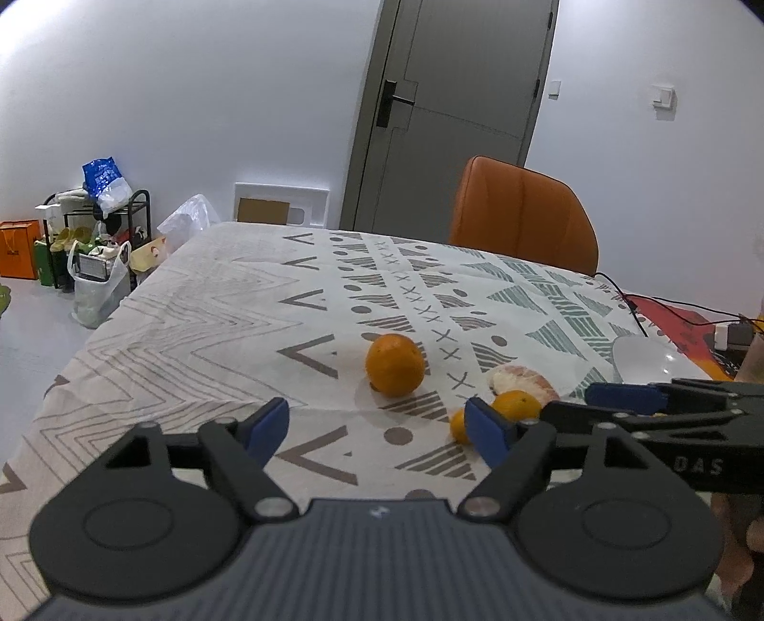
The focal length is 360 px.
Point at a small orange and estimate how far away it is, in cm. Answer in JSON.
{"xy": [394, 358], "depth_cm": 22.6}
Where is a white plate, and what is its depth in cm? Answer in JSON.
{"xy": [643, 361], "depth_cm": 31.0}
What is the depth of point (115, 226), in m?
1.34
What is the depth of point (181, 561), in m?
0.04
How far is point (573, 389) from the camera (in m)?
0.28
